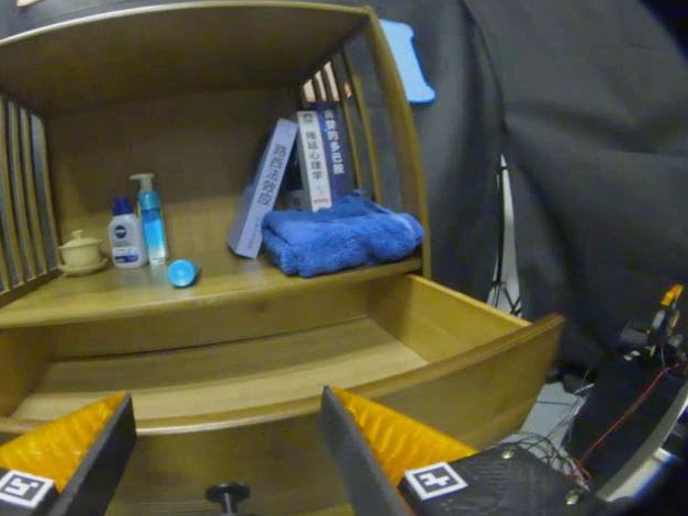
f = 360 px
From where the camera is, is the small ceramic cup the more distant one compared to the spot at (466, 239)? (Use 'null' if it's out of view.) Nope
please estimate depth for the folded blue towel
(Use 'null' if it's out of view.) The depth is 38.5 cm.
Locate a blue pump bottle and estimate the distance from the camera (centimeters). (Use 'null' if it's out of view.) (149, 220), 55.0 cm
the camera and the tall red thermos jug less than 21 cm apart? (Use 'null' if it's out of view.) null
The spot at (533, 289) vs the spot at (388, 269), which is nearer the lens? Should be the spot at (388, 269).
